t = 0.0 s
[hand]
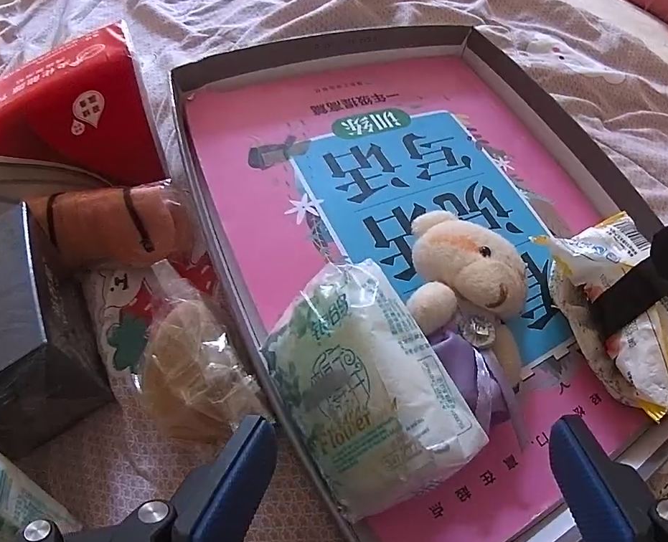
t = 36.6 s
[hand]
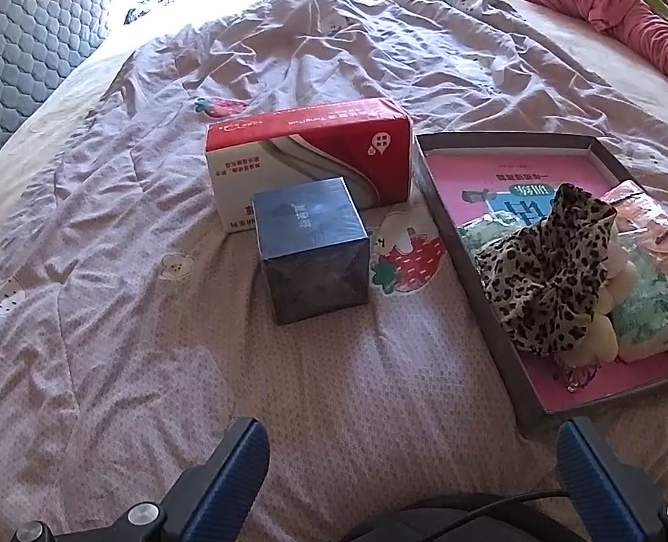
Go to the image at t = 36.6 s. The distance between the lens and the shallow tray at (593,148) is 43.4 centimetres.
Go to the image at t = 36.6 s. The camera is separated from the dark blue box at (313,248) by 28.9 centimetres.
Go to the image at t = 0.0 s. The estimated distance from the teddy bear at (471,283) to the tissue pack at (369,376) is 5.8 centimetres.
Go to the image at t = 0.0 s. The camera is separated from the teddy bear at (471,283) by 16.3 centimetres.
